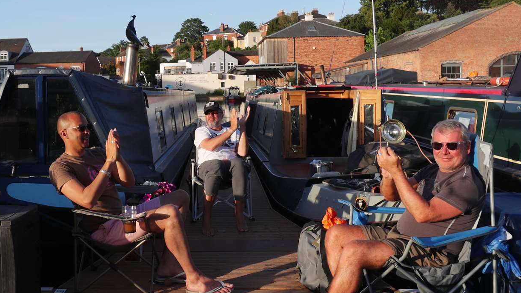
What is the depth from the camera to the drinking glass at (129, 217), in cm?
410.5
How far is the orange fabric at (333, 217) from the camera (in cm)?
409.8
